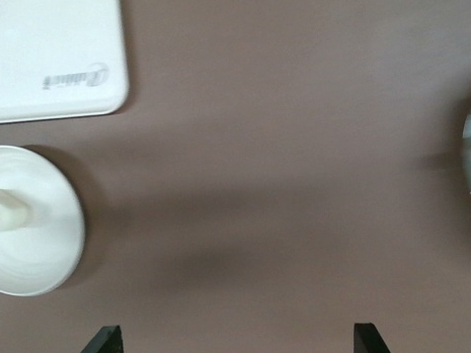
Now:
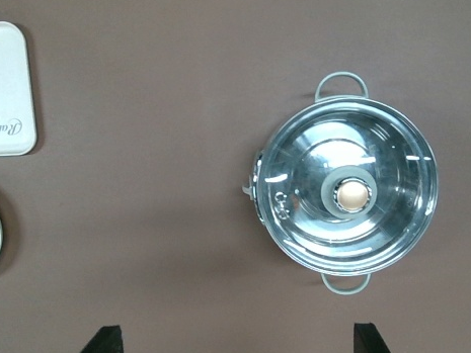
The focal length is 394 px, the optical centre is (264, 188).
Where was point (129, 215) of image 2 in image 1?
[259, 200]
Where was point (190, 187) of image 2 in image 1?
[353, 157]
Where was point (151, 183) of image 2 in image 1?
[293, 152]
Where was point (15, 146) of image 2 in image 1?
[98, 102]
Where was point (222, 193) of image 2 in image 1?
[402, 166]
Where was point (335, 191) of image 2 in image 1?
out of view
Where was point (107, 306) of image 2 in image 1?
[225, 327]
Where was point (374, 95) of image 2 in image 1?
out of view
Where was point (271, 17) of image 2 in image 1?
out of view
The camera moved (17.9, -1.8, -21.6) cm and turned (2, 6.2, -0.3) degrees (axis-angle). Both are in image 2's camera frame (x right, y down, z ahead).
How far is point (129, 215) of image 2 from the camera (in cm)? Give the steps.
Same point in image 1: (259, 200)
Lens distortion: small
Corrected for the turn = (259, 200) rotated by (-2, -6.2, 0.3) degrees = (216, 214)
Disparity in x = 216 − 129 = 87 px
Pixels from centre = 216 − 264 = -48 px
Depth = (focal length × move right − pixels from centre × move ahead) / disparity = (394 × 17.9 − (-48) × (-21.6)) / 87 = (7052.6 − 1036.8) / 87 = 6015.8 / 87 = 69.1 cm
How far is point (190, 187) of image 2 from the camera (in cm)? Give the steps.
Same point in image 1: (353, 157)
Lens distortion: small
Corrected for the turn = (353, 157) rotated by (-2, -6.2, 0.3) degrees = (309, 172)
Disparity in x = 309 − 190 = 119 px
Pixels from centre = 309 − 264 = 45 px
Depth = (focal length × move right − pixels from centre × move ahead) / disparity = (394 × 17.9 − 45 × (-21.6)) / 119 = (7052.6 − (-972)) / 119 = 8024.6 / 119 = 67.4 cm
